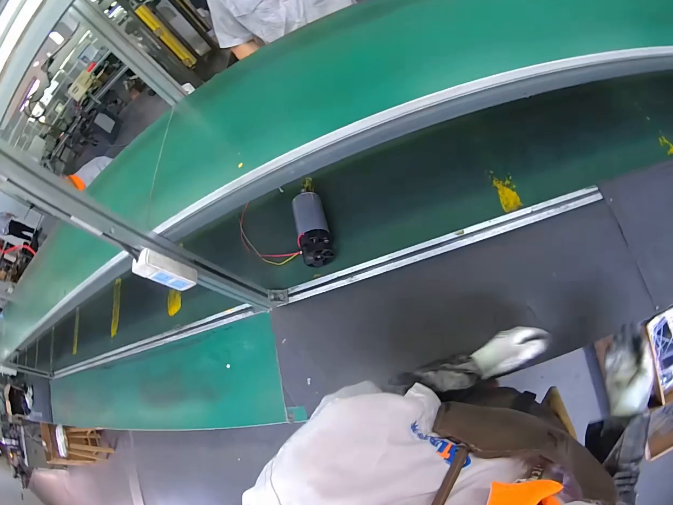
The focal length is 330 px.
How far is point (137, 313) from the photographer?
3.813 ft

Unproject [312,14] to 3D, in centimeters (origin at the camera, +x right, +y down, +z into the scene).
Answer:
(-10.0, -76.3, 87.3)

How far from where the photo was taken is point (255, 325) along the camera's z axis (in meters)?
0.878

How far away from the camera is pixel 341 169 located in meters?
0.924

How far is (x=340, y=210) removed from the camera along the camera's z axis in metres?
0.876

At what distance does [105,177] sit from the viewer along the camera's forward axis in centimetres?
73.9

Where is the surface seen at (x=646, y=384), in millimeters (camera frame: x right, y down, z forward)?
(463, 199, 308)

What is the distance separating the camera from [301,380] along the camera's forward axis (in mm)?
762

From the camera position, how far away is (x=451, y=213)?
75.9cm

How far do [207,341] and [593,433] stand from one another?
38.58 inches

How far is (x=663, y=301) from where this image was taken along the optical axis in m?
0.457

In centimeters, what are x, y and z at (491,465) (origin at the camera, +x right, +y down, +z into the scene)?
(12.2, 17.3, 20.8)

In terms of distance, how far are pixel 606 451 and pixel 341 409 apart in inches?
16.36

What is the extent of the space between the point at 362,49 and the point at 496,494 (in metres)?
0.824

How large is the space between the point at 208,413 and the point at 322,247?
65.9 cm

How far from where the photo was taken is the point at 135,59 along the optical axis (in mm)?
598

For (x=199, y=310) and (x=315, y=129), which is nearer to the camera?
(x=315, y=129)

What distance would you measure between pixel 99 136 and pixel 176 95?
608.4 cm

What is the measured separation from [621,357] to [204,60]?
5.886 ft
